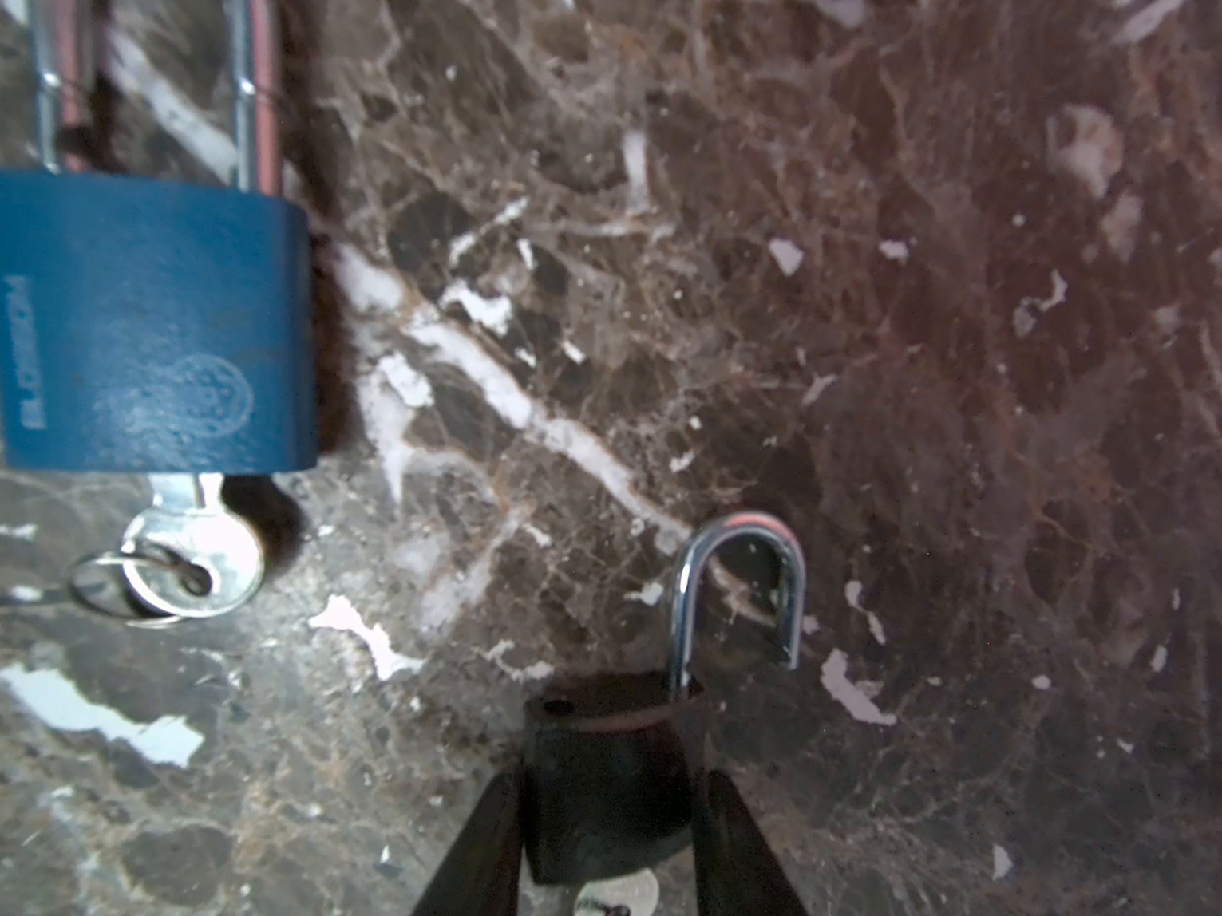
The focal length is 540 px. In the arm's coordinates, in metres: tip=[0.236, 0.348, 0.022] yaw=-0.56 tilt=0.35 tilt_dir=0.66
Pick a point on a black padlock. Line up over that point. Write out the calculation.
Black padlock: pixel (610, 739)
Going straight down, the gripper lands at: (596, 803)
Gap right in the picture ~ 0.001 m
Gap up in the picture ~ 0.016 m
Picture right, in the arm's axes = (cos(yaw), sin(yaw)) = (cos(-0.56), sin(-0.56)) = (0.847, -0.531)
Picture up, in the arm's axes = (-sin(yaw), cos(yaw)) = (0.531, 0.847)
Move = gap right * picture right + gap up * picture up = 0.001 * (0.847, -0.531) + 0.016 * (0.531, 0.847) = (0.009, 0.013) m
Target = tip + move = (0.236, 0.348) + (0.009, 0.013) = (0.245, 0.361) m
Length of the move = sqrt(0.009**2 + 0.013**2) = 0.016 m
Lined up to begin with (within 0.02 m)? 0.016 < 0.02, so yes
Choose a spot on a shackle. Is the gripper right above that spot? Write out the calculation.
Shackle: pixel (747, 523)
Going straight down, the gripper lands at: (596, 803)
Gap right in the picture ~ 0.027 m
Gap up in the picture ~ 0.045 m
Picture right, in the arm's axes = (cos(yaw), sin(yaw)) = (cos(-0.56), sin(-0.56)) = (0.847, -0.531)
Picture up, in the arm's axes = (-sin(yaw), cos(yaw)) = (0.531, 0.847)
Move = gap right * picture right + gap up * picture up = 0.027 * (0.847, -0.531) + 0.045 * (0.531, 0.847) = (0.047, 0.024) m
Target = tip + move = (0.236, 0.348) + (0.047, 0.024) = (0.283, 0.372) m
Length of the move = sqrt(0.047**2 + 0.024**2) = 0.053 m
Lined up (within 0.02 m)? 0.053 >= 0.02, so no
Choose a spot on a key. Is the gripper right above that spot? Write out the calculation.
Key: pixel (618, 914)
Going straight down, the gripper lands at: (596, 803)
Gap right in the picture ~ 0.006 m
Gap up in the picture ~ -0.030 m
Picture right, in the arm's axes = (cos(yaw), sin(yaw)) = (cos(-0.56), sin(-0.56)) = (0.847, -0.531)
Picture up, in the arm's axes = (-sin(yaw), cos(yaw)) = (0.531, 0.847)
Move = gap right * picture right + gap up * picture up = 0.006 * (0.847, -0.531) + (-0.030) * (0.531, 0.847) = (-0.011, -0.029) m
Target = tip + move = (0.236, 0.348) + (-0.011, -0.029) = (0.225, 0.319) m
Length of the move = sqrt((-0.011)**2 + (-0.029)**2) = 0.031 m
Lined up (within 0.02 m)? 0.031 >= 0.02, so no
